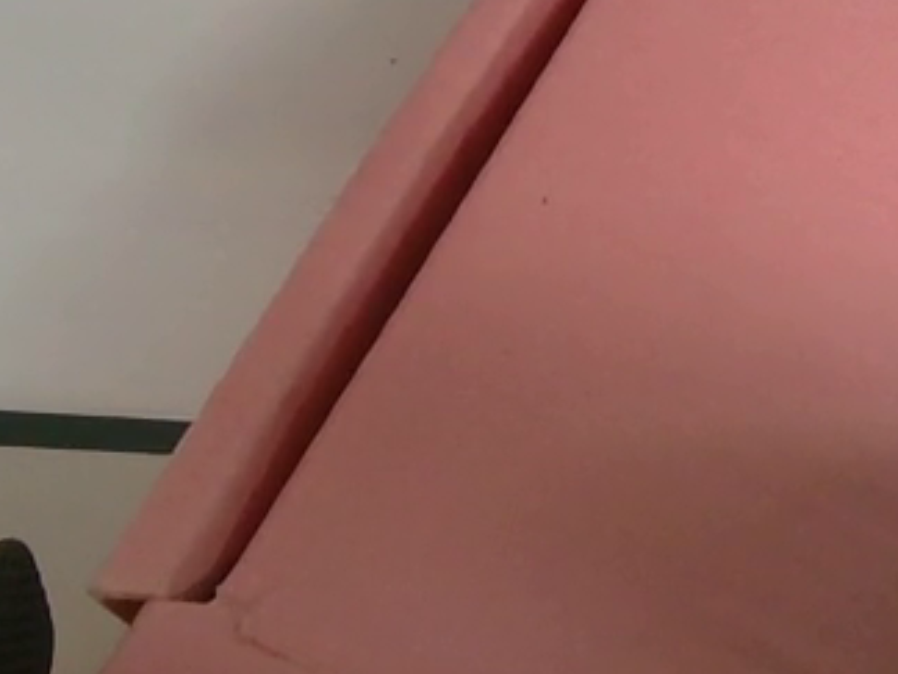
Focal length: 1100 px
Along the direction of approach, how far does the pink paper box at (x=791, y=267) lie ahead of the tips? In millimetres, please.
18
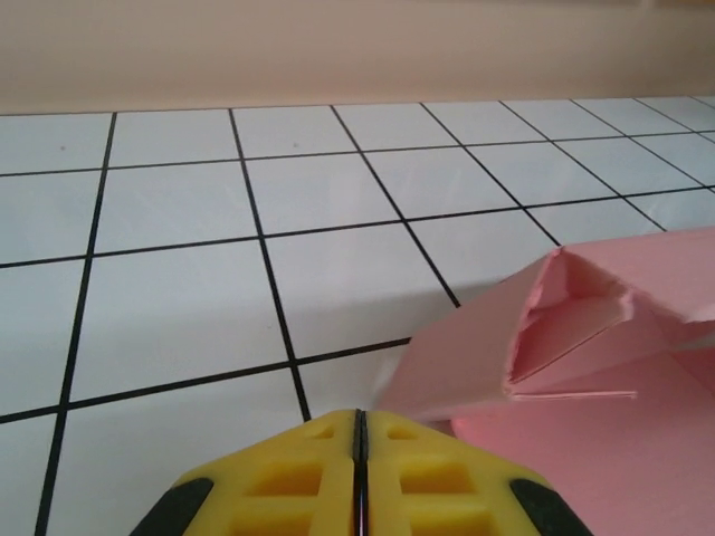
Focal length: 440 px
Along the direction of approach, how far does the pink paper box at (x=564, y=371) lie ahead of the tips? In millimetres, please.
108
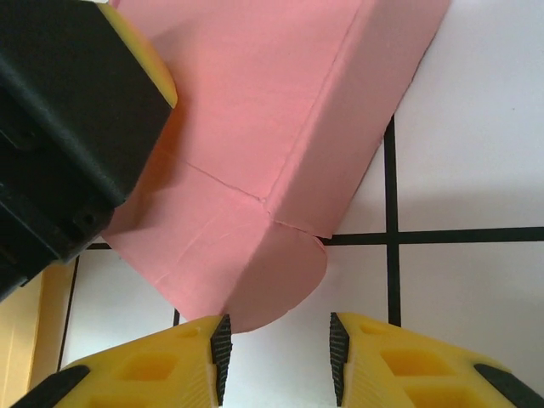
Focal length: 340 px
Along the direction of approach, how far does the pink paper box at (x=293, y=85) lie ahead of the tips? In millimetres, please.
30
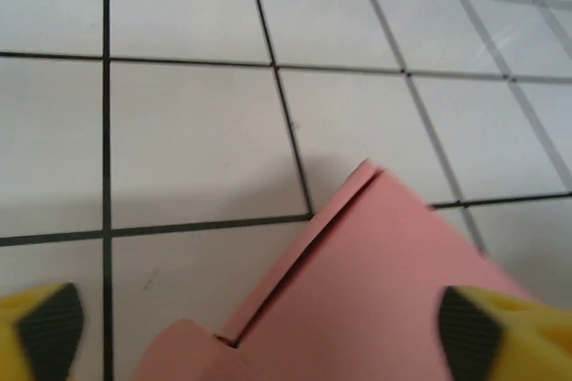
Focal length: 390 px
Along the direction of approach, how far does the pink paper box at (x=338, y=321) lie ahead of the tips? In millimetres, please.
39
